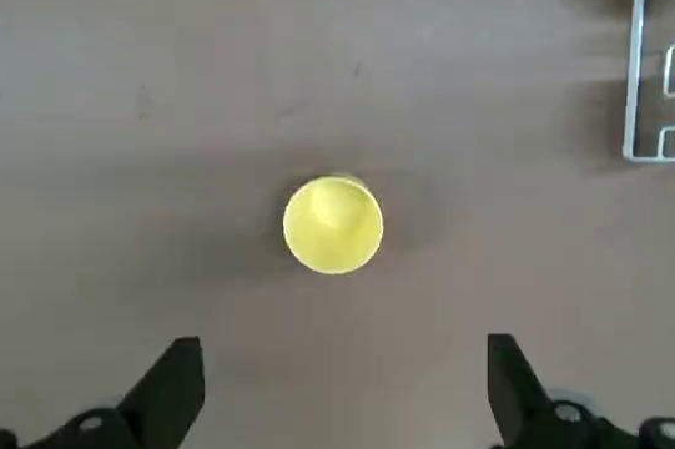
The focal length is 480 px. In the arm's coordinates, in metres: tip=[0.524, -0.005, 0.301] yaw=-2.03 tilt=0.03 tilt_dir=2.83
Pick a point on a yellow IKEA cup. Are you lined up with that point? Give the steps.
Yellow IKEA cup: at (333, 216)
Going straight down, the gripper lands at: (366, 183)
Error right in the picture ≈ -0.029 m
Error up in the picture ≈ -0.028 m
Picture right, in the arm's axes = (cos(yaw), sin(yaw)) = (cos(-2.03), sin(-2.03)) = (-0.443, -0.896)
Picture up, in the arm's axes = (-sin(yaw), cos(yaw)) = (0.896, -0.443)
Move = error right × picture right + error up × picture up = -0.029 × (-0.443, -0.896) + (-0.028) × (0.896, -0.443) = (-0.012, 0.038) m
Target = tip + move = (0.524, -0.005) + (-0.012, 0.038) = (0.512, 0.033) m
Distance to move = √((-0.012)² + 0.038²) = 0.040 m
Lined up (within 0.02 m)? 0.040 ≥ 0.02, so no
